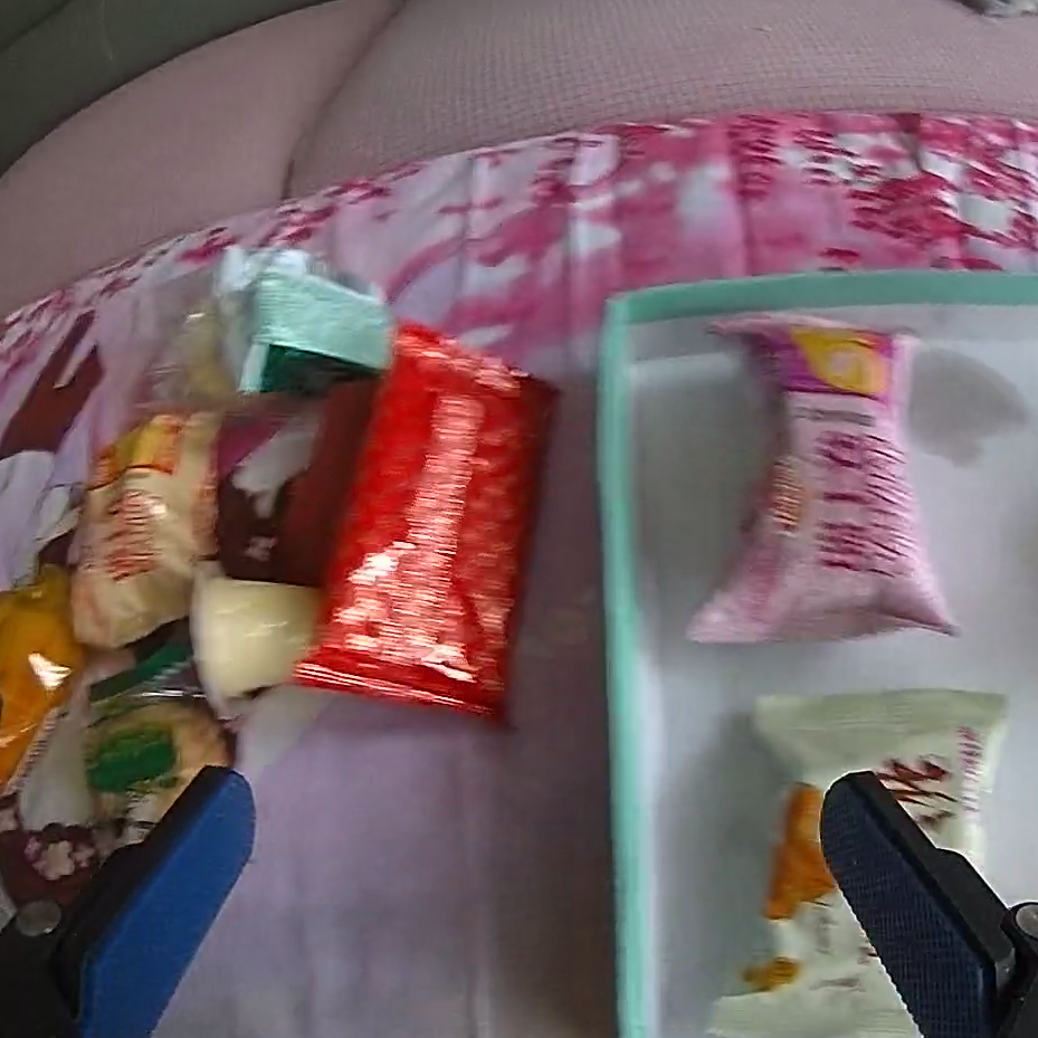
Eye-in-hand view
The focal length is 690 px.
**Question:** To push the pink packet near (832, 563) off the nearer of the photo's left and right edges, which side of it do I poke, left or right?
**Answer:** Left.

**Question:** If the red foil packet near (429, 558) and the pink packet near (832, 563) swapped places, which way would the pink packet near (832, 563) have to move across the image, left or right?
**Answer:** Left.

